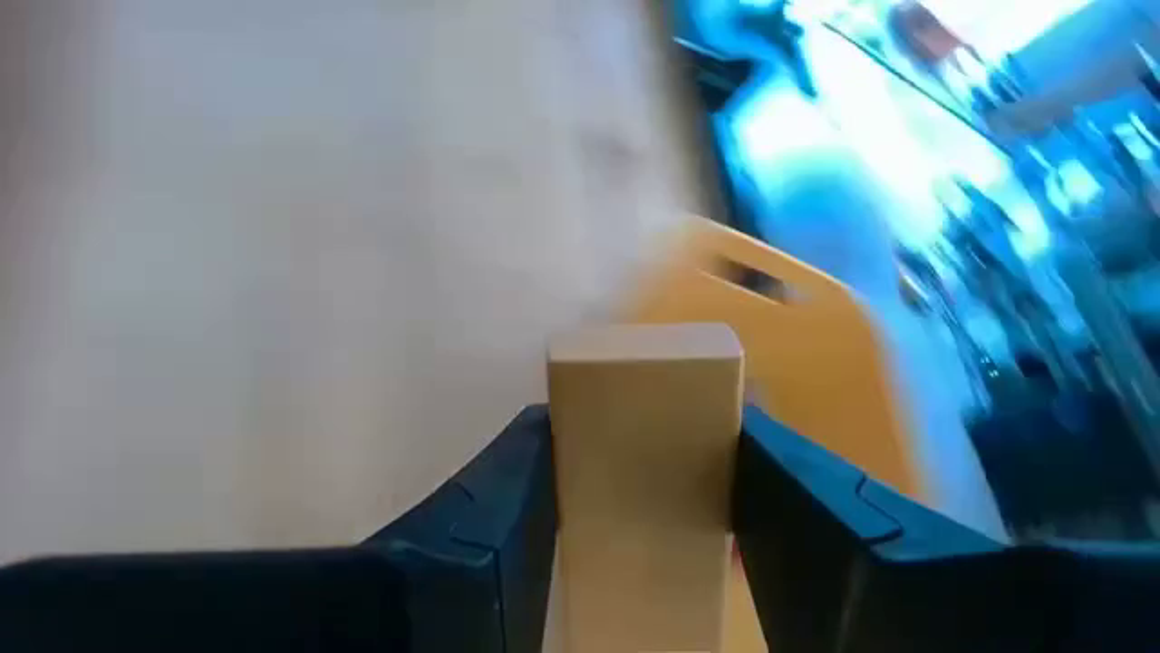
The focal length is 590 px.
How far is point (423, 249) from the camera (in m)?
0.253
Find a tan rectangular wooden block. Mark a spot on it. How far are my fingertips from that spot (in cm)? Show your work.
Where the fingertips would meet: at (648, 429), depth ≈ 10.9 cm
Tan rectangular wooden block: at (642, 380), depth ≈ 8.3 cm
Forward = object depth - fingertip depth = 8.3 - 10.9 = -2.6 cm
Right of the fingertips ≈ -0.3 cm
Down from the fingertips ≈ -1.1 cm
Distance = √(forward² + right² + down²) = √((-2.6)² + (-0.3)² + (-1.1)²) = 2.8 cm
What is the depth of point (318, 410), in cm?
20.3
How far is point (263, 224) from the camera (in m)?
0.218
